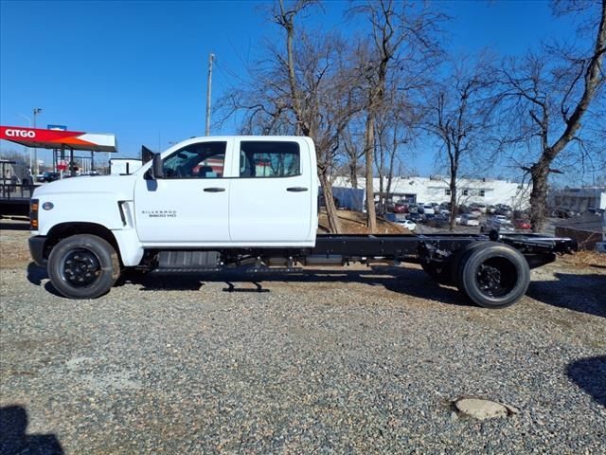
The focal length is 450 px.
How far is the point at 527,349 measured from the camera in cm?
470

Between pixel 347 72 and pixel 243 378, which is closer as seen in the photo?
pixel 243 378

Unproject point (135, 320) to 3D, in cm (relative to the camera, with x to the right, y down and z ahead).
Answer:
(-200, 112, 538)

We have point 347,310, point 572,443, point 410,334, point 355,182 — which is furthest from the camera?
point 355,182

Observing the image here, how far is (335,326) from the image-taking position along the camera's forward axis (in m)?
5.31

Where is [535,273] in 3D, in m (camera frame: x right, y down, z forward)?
(4.66, 0.92, 8.99)

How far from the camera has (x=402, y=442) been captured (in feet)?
9.63

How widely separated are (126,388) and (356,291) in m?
4.13

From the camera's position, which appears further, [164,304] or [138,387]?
[164,304]

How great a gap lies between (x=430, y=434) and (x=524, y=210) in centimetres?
1321

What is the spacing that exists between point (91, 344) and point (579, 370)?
477 centimetres

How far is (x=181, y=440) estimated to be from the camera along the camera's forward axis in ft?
9.61

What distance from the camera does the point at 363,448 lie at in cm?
286

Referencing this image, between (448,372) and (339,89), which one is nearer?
(448,372)

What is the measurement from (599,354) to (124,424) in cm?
450

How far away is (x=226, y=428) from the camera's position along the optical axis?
306cm

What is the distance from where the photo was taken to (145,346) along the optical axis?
4562 mm

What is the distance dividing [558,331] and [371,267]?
3.24 metres

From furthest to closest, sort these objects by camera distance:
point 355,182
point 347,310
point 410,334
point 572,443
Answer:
point 355,182 > point 347,310 > point 410,334 > point 572,443

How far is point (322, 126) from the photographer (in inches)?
565

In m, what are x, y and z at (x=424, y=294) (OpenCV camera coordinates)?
(1.92, 1.05, 7.07)

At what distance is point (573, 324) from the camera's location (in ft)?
18.4

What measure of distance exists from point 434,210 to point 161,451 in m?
61.6
